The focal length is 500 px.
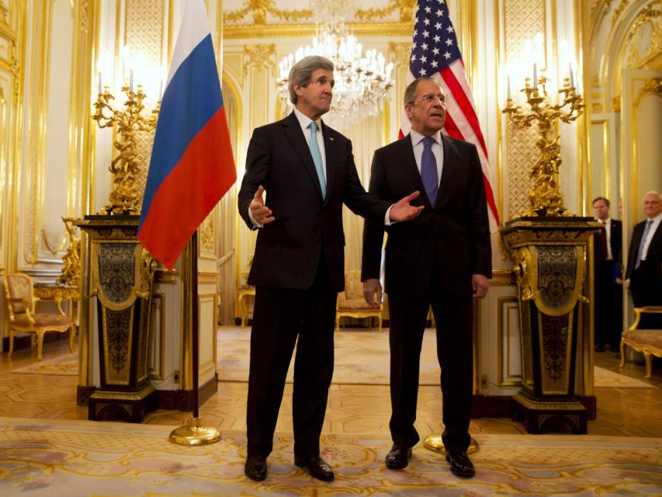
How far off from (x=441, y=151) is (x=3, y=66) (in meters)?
5.36

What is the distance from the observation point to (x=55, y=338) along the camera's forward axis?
6111 millimetres

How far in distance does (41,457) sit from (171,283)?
1.23 meters

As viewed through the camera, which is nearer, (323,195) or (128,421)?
(323,195)

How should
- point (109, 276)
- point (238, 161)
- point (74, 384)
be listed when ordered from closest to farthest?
1. point (109, 276)
2. point (74, 384)
3. point (238, 161)

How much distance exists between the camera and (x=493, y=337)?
308 cm

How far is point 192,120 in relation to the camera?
95.5 inches

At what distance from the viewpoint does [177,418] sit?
291 centimetres

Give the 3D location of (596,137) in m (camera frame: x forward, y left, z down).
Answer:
(7.16, -3.79, -1.59)

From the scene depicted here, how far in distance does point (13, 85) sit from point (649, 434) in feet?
21.6

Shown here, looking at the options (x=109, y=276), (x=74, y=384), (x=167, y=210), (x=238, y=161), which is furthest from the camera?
(x=238, y=161)

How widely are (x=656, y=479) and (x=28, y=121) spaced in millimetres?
6505

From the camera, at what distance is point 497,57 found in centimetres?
320

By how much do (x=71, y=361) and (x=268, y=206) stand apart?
3771mm

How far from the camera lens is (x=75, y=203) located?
6.72 metres

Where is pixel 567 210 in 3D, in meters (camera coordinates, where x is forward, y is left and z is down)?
(3.02, -1.42, -0.23)

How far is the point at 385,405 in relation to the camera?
10.7 feet

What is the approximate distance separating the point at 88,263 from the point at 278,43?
21.9 ft

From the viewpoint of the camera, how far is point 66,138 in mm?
6524

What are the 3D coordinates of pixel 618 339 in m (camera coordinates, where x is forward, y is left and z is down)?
(5.83, -3.33, 1.06)

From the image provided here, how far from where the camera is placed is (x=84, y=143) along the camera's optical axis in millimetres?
3270

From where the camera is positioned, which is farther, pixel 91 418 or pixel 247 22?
pixel 247 22

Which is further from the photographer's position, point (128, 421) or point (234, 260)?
point (234, 260)
